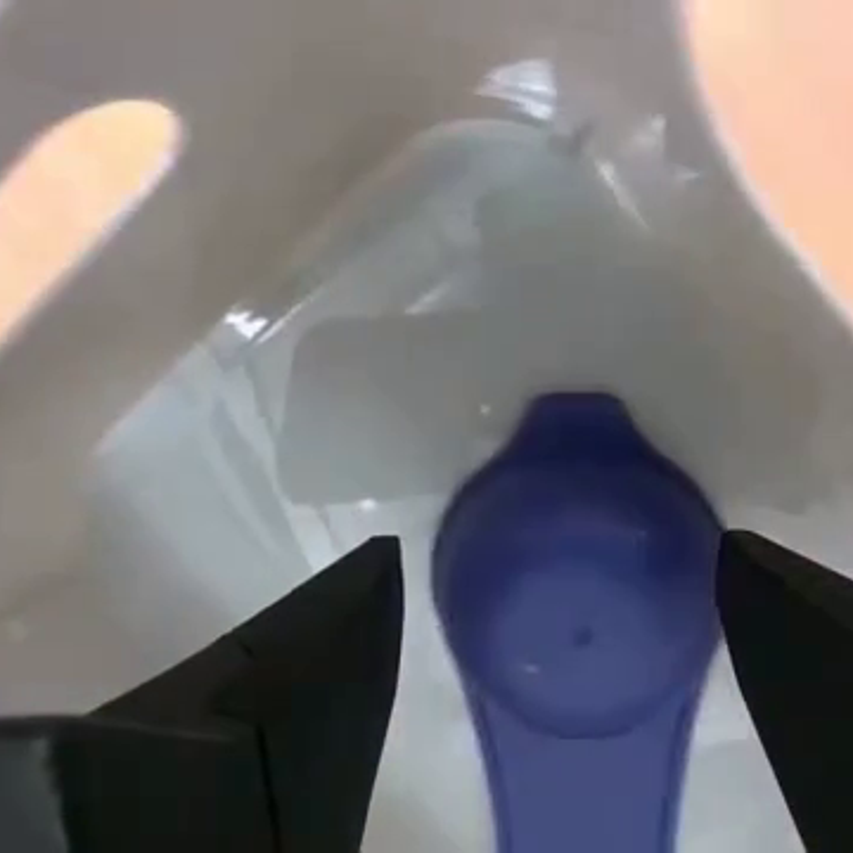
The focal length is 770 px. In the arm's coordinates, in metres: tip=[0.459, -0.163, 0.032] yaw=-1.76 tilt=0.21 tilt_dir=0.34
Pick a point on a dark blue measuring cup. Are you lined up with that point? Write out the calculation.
Dark blue measuring cup: pixel (574, 595)
Where the gripper would land: (560, 546)
Offset right in the picture ≈ 0.002 m
Offset up in the picture ≈ -0.008 m
Picture right, in the arm's axes = (cos(yaw), sin(yaw)) = (cos(-1.76), sin(-1.76)) = (-0.188, -0.982)
Picture up, in the arm's axes = (-sin(yaw), cos(yaw)) = (0.982, -0.188)
Move = offset right · picture right + offset up · picture up = 0.002 · (-0.188, -0.982) + (-0.008) · (0.982, -0.188) = (-0.008, 0.000) m
Goal = tip + move = (0.459, -0.163) + (-0.008, 0.000) = (0.451, -0.163) m
Length of the move = √((-0.008)² + 0.000²) = 0.008 m
Lined up (within 0.02 m)? 0.008 < 0.02, so yes
